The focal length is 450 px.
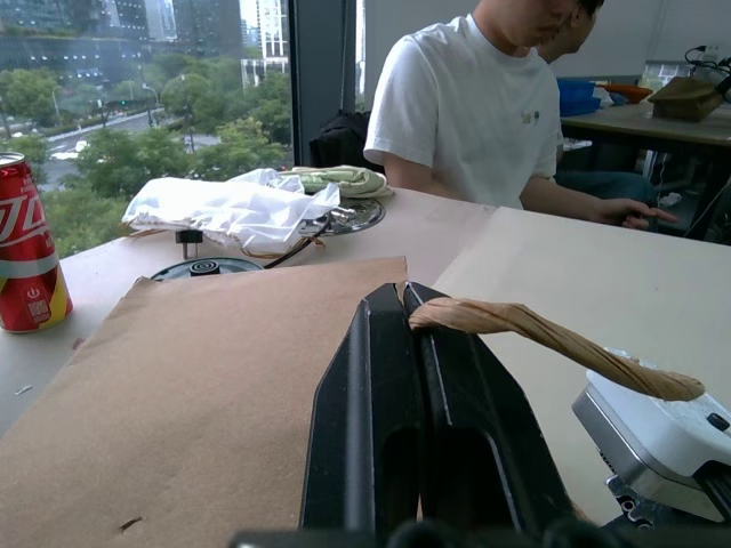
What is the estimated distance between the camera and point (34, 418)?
16.4cm

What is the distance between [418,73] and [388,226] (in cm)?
40.9

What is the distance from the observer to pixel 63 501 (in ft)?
0.424

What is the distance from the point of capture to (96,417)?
158 mm

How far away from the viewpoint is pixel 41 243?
1.212 ft

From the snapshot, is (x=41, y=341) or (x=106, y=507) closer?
(x=106, y=507)

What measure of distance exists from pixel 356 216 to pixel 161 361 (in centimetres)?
48.1

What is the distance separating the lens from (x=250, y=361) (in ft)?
0.545

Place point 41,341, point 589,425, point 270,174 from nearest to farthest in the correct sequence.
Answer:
point 589,425, point 41,341, point 270,174

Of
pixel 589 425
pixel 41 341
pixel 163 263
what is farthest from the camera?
pixel 163 263

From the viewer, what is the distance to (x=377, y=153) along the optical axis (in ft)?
2.932

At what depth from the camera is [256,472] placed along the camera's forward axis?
0.400ft

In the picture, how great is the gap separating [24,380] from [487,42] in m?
0.898

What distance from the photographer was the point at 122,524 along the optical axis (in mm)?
118

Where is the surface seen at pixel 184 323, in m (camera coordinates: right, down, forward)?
(-0.081, 0.019, 0.204)

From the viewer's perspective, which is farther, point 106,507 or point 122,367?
point 122,367

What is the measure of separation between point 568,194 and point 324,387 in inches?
43.12

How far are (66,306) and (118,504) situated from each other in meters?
0.343

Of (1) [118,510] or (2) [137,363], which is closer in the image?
(1) [118,510]

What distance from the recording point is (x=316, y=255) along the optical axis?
529 millimetres

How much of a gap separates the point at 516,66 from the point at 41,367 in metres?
0.914

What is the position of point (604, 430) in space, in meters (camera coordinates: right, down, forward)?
(0.084, 0.052, 0.156)

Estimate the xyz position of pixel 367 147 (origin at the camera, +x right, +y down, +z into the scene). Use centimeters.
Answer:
(0.7, -26.8, 90.0)
